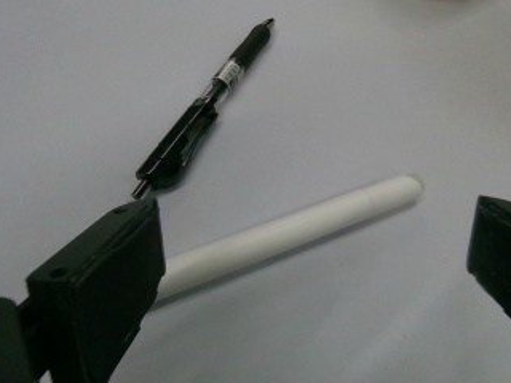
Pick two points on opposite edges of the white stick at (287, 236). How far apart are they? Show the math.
Physical size ≈ 1.2 cm
Opposite edges: (281, 219), (292, 248)
Apparent size = √((292 − 281)² + (248 − 219)²) = 31 px
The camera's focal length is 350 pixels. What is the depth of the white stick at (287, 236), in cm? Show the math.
Depth = focal length × physical size / apparent size = 350 × 1.2 / 31 = 13.5 cm
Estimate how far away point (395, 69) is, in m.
0.214
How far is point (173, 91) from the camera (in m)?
0.183
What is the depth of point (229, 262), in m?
0.127
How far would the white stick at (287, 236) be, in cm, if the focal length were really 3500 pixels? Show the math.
Depth = focal length × physical size / apparent size = 3500 × 1.2 / 31 = 135.5 cm
